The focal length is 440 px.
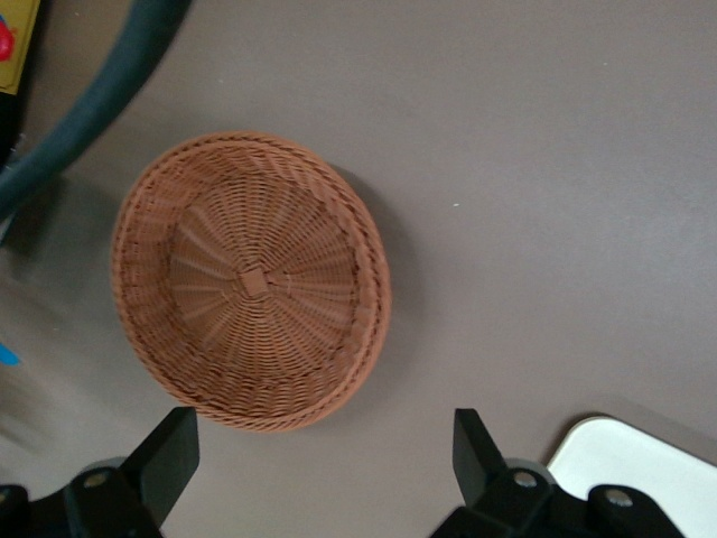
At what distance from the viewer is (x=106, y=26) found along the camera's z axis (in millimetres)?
455

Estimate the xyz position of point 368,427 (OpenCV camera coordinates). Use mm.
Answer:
(7, 165, 469)

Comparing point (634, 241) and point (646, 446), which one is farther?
point (646, 446)

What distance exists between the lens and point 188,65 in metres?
0.442

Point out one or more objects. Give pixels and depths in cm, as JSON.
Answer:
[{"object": "tray", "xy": [650, 476], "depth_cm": 40.5}, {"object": "basket", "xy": [252, 281], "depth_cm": 44.8}]

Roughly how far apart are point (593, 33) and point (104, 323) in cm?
59.3

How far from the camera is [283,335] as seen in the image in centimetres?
45.1

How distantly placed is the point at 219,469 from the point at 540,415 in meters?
0.379

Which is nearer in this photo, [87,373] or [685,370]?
[685,370]

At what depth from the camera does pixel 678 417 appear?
1.287 feet

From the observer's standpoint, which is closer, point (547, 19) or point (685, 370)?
point (547, 19)

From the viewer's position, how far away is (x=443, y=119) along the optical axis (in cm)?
39.3

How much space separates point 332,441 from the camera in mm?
483

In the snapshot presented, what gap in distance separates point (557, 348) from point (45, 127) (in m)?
0.602

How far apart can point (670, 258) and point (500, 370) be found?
6.95 inches

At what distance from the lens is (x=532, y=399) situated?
421mm

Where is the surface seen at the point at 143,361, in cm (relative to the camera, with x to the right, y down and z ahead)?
(-22.8, 9.1, 45.4)

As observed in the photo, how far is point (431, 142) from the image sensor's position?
1.309ft
